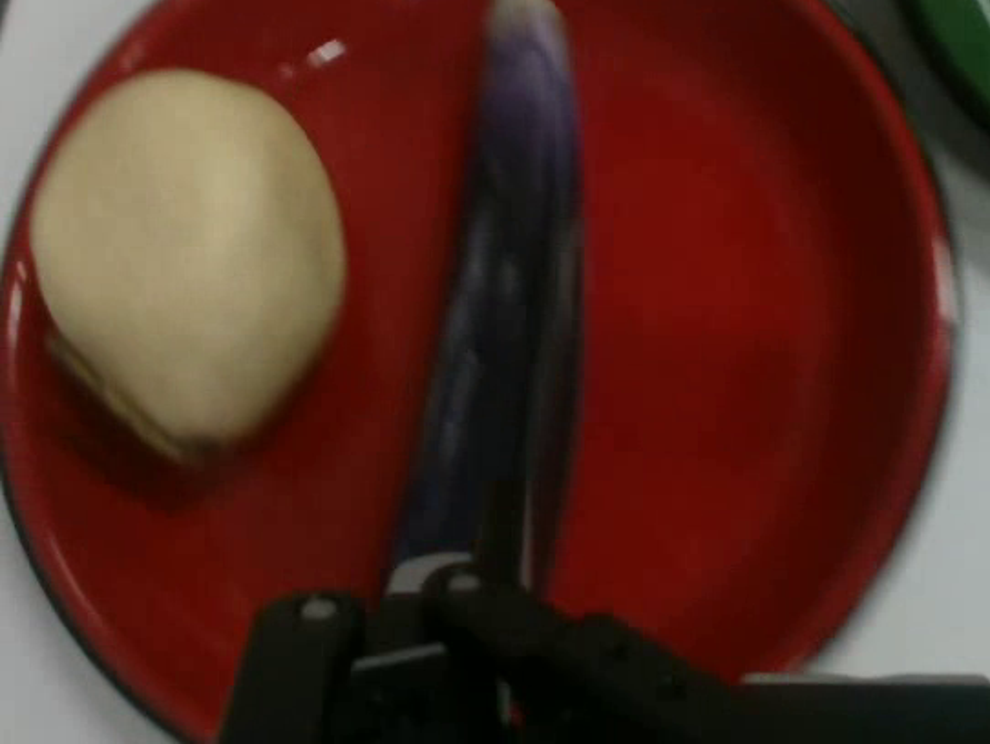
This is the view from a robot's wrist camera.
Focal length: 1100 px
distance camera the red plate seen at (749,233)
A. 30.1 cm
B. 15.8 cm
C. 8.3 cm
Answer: A
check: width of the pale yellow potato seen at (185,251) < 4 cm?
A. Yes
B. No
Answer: B
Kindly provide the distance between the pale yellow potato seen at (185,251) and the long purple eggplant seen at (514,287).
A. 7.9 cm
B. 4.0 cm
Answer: A
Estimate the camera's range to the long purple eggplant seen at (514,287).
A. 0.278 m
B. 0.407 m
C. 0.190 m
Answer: A
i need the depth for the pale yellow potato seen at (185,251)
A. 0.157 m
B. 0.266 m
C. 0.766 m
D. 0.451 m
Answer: B
